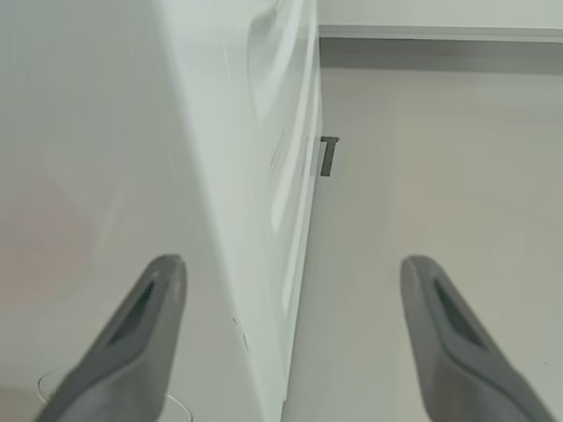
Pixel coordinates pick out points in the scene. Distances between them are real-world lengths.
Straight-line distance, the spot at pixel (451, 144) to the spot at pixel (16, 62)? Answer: 61 centimeters.
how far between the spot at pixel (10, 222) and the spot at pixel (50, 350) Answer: 11 centimeters.
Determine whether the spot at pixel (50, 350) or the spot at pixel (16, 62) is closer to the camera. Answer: The spot at pixel (16, 62).
